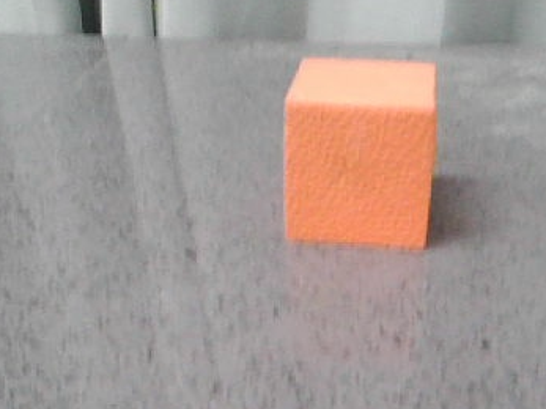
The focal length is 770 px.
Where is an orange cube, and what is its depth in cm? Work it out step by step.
Location: (359, 150)
Edge pixels: (285, 150), (436, 155)
Apparent span = sqrt((436 - 285)**2 + (155 - 150)**2) = 151 px
Physical span ~ 5.9 cm
Distance from the camera = focal length * physical span / apparent span = 770 * 5.9 / 151 = 30.1 cm
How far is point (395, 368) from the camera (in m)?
0.253
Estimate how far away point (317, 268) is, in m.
0.311
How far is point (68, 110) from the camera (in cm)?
47.7
